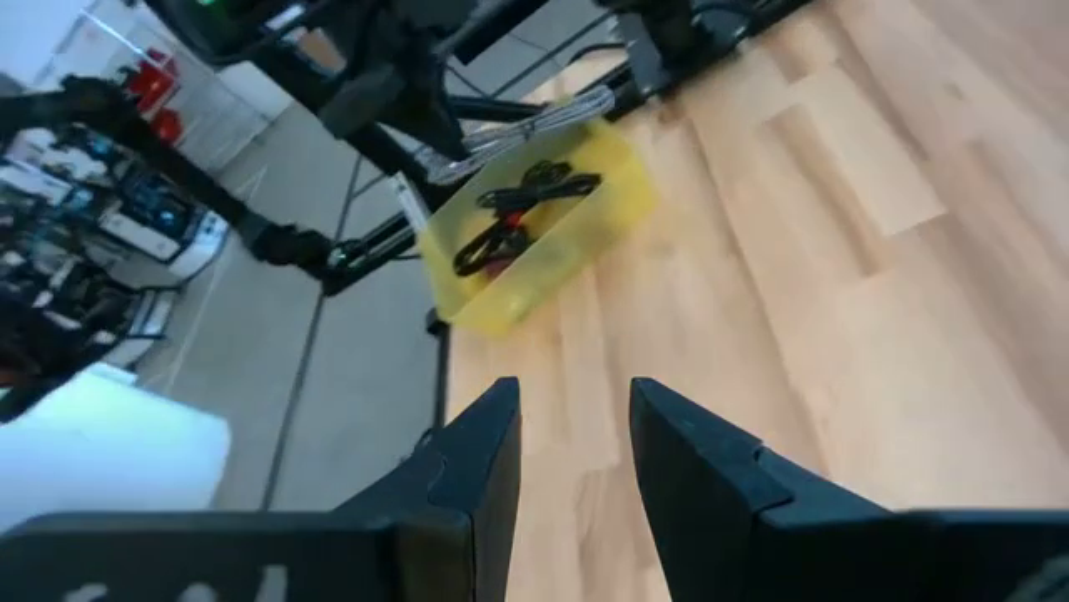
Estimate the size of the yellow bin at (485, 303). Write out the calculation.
Real size ≈ 25.7 cm
Edge pixels: (436, 300), (626, 140)
Size in the image = √((626 - 436)² + (300 - 140)²) = 248 px
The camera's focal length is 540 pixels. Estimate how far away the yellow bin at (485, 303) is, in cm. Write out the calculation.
Distance from the camera = focal length × real size / size in the image = 540 × 25.7 / 248 = 56.0 cm
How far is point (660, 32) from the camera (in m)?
0.595
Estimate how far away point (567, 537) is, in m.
0.424
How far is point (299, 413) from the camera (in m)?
2.453
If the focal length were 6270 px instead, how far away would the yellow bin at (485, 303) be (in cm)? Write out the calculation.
Distance from the camera = focal length × real size / size in the image = 6270 × 25.7 / 248 = 649.8 cm
